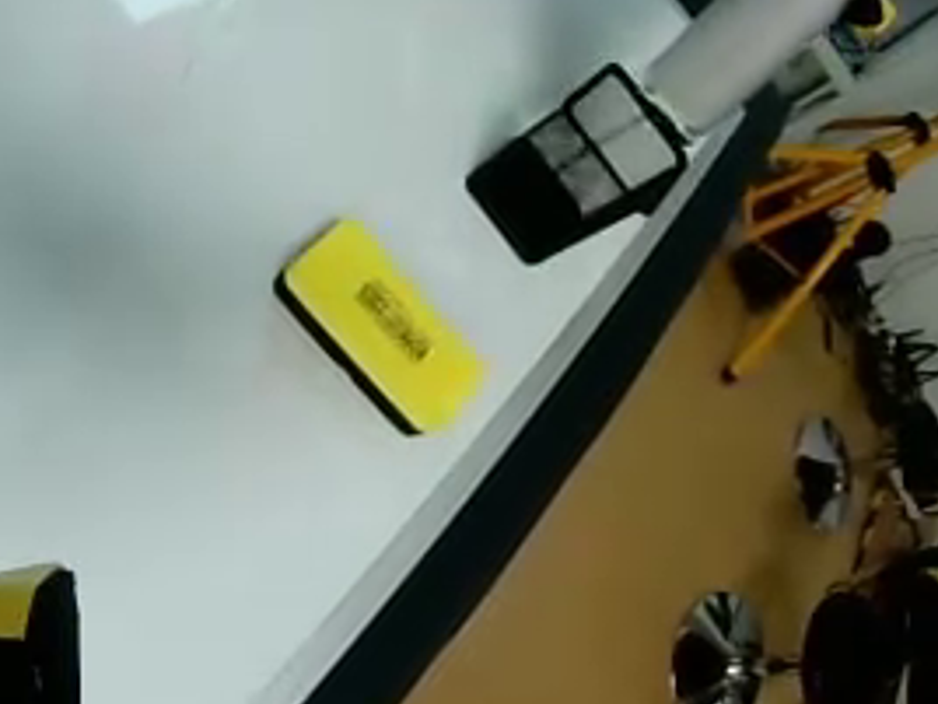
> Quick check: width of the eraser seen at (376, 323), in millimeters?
Approximately 54mm.
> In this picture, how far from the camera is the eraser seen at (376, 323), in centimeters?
Approximately 35.6cm.
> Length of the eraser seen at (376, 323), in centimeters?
Approximately 11.5cm.
